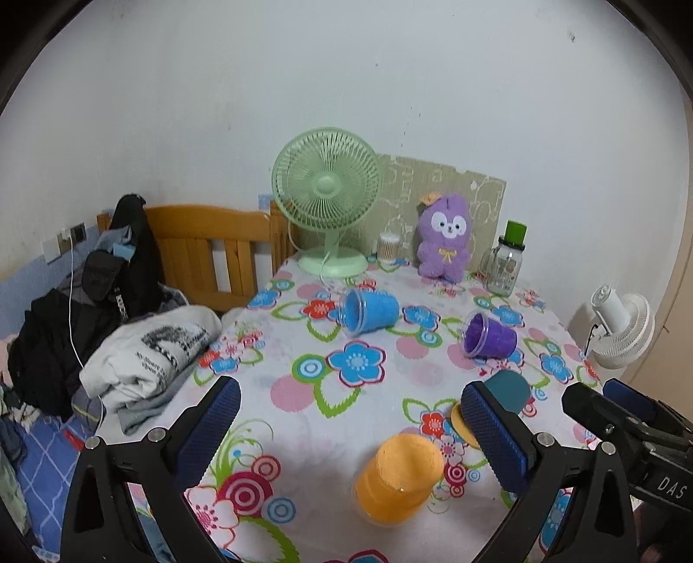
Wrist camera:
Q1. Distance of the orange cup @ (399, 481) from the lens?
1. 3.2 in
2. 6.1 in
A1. 2. 6.1 in

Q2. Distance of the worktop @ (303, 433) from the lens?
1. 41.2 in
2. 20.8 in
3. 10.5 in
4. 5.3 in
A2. 3. 10.5 in

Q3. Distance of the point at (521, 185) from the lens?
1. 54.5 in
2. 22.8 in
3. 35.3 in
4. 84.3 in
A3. 2. 22.8 in

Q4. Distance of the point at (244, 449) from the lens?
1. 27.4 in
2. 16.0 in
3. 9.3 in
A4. 3. 9.3 in

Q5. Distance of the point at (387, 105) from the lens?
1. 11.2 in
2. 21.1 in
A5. 2. 21.1 in

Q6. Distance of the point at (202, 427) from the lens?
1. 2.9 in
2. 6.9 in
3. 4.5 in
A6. 1. 2.9 in

